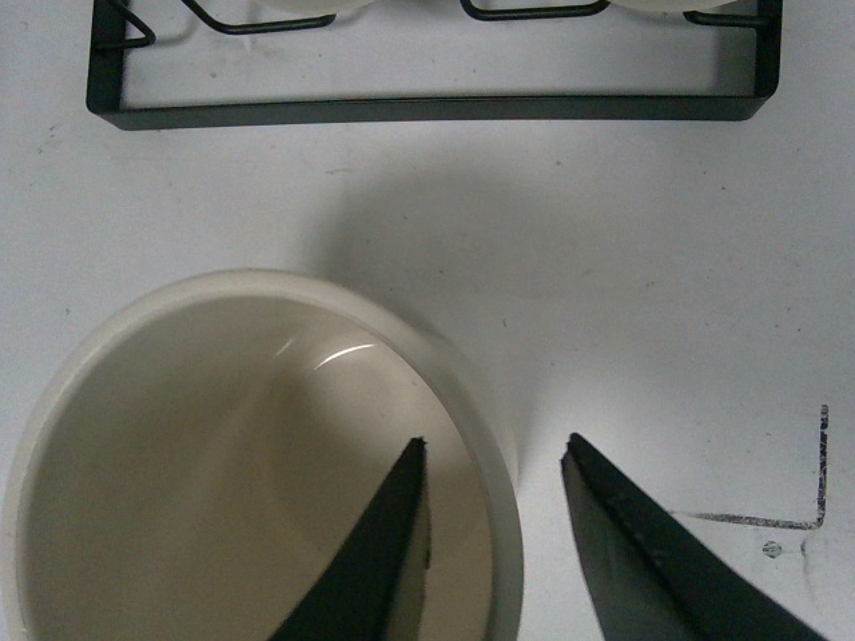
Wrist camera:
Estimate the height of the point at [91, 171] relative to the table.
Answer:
About 0.0 centimetres
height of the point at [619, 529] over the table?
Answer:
About 9.3 centimetres
